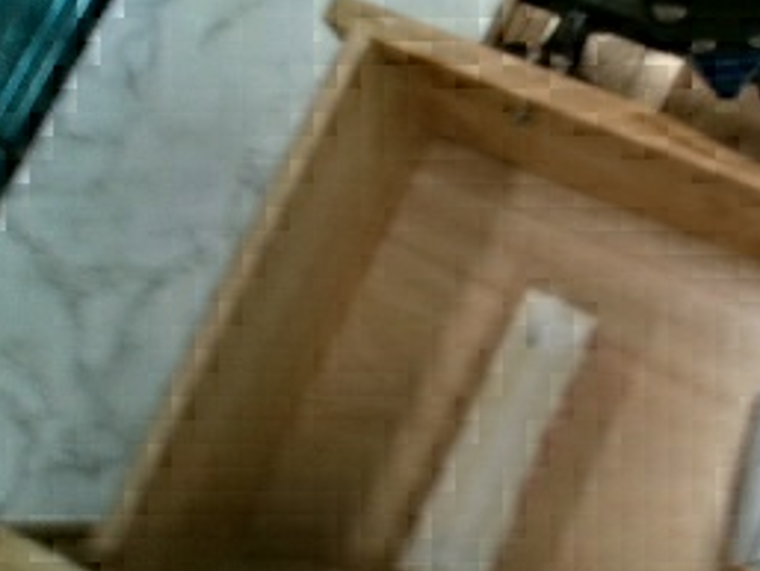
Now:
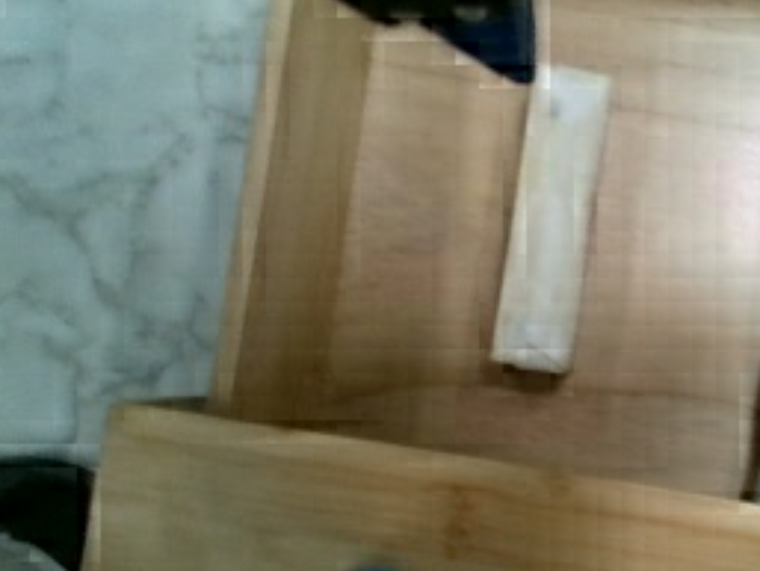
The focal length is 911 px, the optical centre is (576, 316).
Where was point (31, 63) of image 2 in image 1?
[90, 142]
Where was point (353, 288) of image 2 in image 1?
[299, 447]
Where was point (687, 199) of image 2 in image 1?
[651, 453]
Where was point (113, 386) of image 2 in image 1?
[58, 466]
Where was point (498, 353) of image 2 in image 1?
[405, 564]
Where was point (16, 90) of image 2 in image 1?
[69, 163]
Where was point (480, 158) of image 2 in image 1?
[460, 353]
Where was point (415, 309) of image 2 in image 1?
[352, 485]
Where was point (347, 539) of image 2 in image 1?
out of view
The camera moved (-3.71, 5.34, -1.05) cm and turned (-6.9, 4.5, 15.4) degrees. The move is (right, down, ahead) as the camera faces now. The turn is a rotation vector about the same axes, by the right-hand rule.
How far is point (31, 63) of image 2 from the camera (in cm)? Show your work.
Same point in image 1: (90, 142)
Lens distortion: small
With the camera's turn undone = (90, 142) rotated by (6.9, -4.5, -15.4) degrees = (-65, 172)
Disparity in y = 172 - 63 = 109 px
Pixels from centre = 172 - 316 = -144 px
Depth = (focal length * move down - pixels from centre * move ahead) / disparity = (911 * 5.34 - (-144) * (-1.05)) / 109 = (4864.74 - 151.2) / 109 = 4713.54 / 109 = 43.2 cm
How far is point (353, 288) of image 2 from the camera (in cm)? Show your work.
Same point in image 1: (299, 447)
Lens distortion: small
With the camera's turn undone = (299, 447) rotated by (6.9, -4.5, -15.4) degrees = (255, 419)
Disparity in y = 419 - 288 = 131 px
Pixels from centre = 419 - 316 = 103 px
Depth = (focal length * move down - pixels from centre * move ahead) / disparity = (911 * 5.34 - 103 * (-1.05)) / 131 = (4864.74 - (-108.15)) / 131 = 4972.89 / 131 = 38.0 cm
